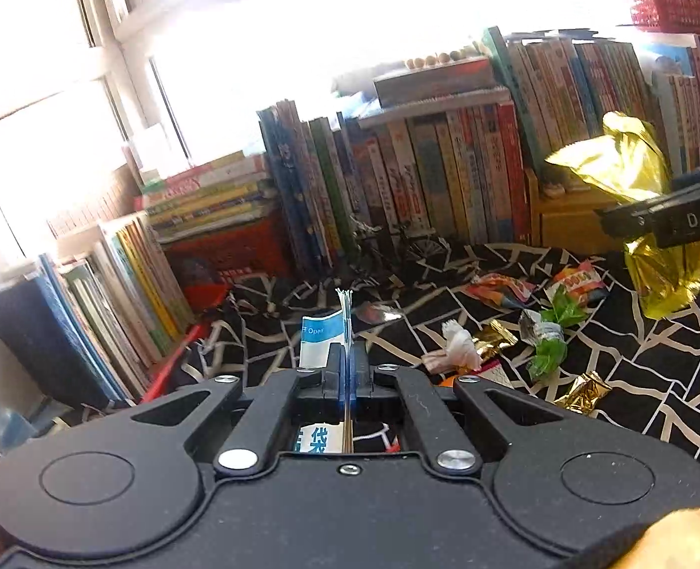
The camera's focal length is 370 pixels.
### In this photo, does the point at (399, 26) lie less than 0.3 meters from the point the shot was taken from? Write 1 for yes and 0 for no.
0

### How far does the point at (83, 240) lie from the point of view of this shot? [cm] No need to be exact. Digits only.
46

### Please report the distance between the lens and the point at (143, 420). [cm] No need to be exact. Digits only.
7

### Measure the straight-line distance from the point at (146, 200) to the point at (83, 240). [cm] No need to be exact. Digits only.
15

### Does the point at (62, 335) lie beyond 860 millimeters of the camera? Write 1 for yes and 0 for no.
0

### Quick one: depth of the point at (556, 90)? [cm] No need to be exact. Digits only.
39

